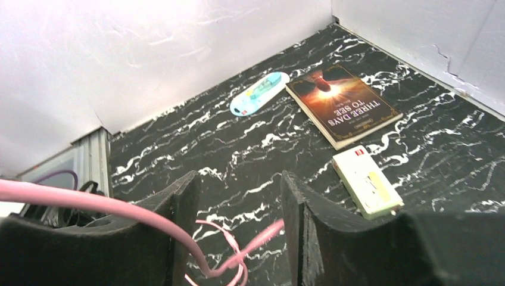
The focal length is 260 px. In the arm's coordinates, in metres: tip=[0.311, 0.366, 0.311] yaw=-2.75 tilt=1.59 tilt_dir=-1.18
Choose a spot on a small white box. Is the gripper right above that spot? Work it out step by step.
Small white box: pixel (366, 182)
Spot straight below the gripper: below the picture
Gap right in the picture ~ 0.120 m
Gap up in the picture ~ 0.132 m
Picture right, in the arm's axes = (cos(yaw), sin(yaw)) = (cos(-2.75), sin(-2.75)) = (-0.924, -0.382)
Picture up, in the arm's axes = (-sin(yaw), cos(yaw)) = (0.382, -0.924)
Move = gap right * picture right + gap up * picture up = 0.120 * (-0.924, -0.382) + 0.132 * (0.382, -0.924) = (-0.060, -0.168) m
Target = tip + move = (0.311, 0.366) + (-0.060, -0.168) = (0.251, 0.198) m
Distance to move = sqrt((-0.060)**2 + (-0.168)**2) = 0.178 m
Lined up (within 0.02 m)? 0.178 >= 0.02, so no
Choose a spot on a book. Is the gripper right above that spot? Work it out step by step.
Book: pixel (343, 105)
Spot straight below the gripper: below the picture
Gap right in the picture ~ 0.130 m
Gap up in the picture ~ 0.323 m
Picture right, in the arm's axes = (cos(yaw), sin(yaw)) = (cos(-2.75), sin(-2.75)) = (-0.924, -0.382)
Picture up, in the arm's axes = (-sin(yaw), cos(yaw)) = (0.382, -0.924)
Move = gap right * picture right + gap up * picture up = 0.130 * (-0.924, -0.382) + 0.323 * (0.382, -0.924) = (0.003, -0.348) m
Target = tip + move = (0.311, 0.366) + (0.003, -0.348) = (0.314, 0.018) m
Distance to move = sqrt(0.003**2 + (-0.348)**2) = 0.348 m
Lined up (within 0.02 m)? 0.348 >= 0.02, so no
